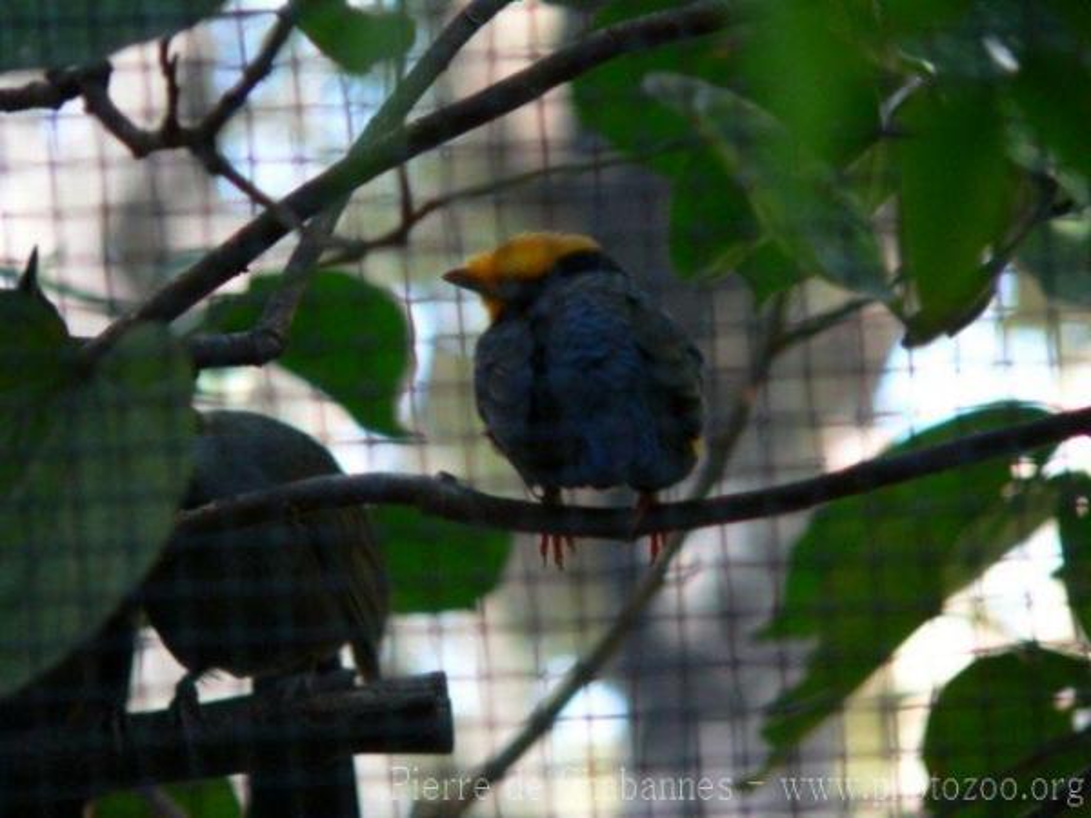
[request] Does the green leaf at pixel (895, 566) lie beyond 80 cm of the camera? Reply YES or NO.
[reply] YES.
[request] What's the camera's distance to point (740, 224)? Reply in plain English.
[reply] Looks like 111.6 cm.
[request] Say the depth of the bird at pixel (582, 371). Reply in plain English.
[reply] About 115.0 cm from the camera.
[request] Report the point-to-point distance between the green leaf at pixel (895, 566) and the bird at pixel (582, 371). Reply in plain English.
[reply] Straight line: 15.3 cm.
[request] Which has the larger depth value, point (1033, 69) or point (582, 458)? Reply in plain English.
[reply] Point (582, 458) is deeper.
